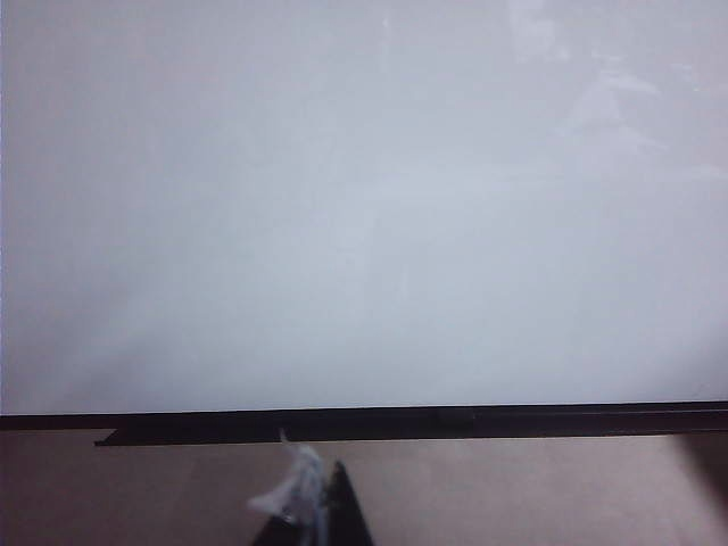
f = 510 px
### Where along the depth axis is the whiteboard at (364,205), counting from the camera? I need it in m.
Around 0.406 m.

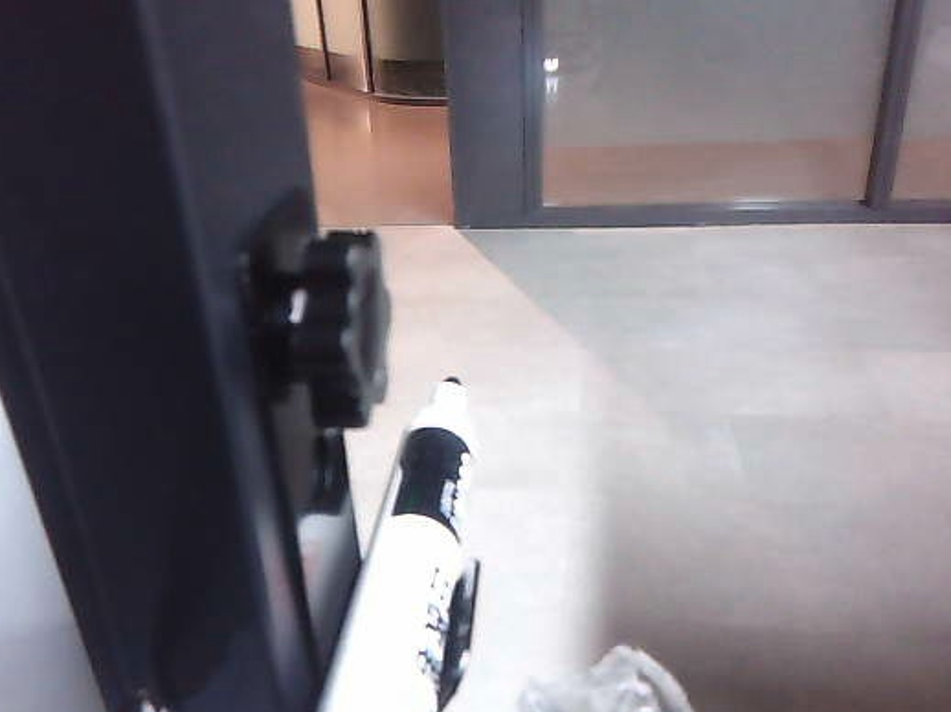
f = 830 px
### Where along the depth axis is the marker pen at (415,575), counting from the camera? I need it in m.
Around 0.119 m.

